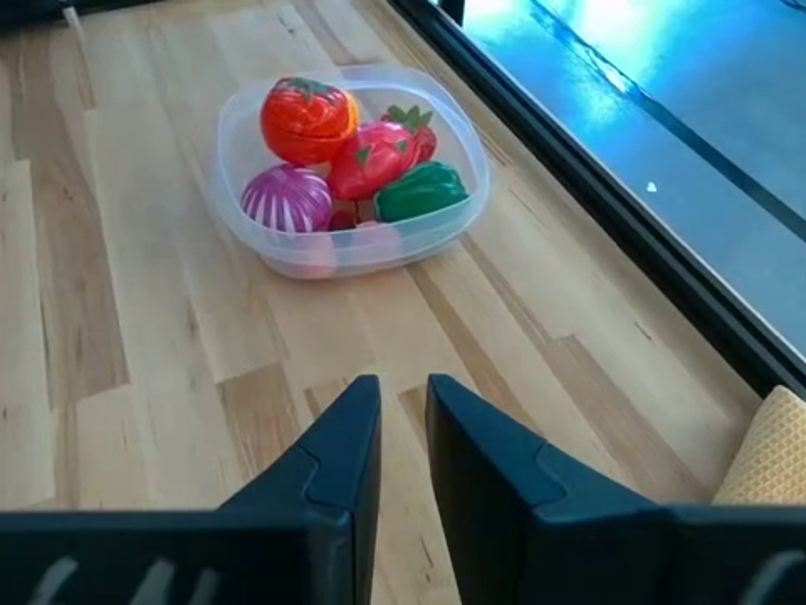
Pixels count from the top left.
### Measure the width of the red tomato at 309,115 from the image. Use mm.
58

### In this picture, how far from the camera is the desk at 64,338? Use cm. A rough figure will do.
32

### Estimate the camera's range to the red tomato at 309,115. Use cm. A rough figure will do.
33

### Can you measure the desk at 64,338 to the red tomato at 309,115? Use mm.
197

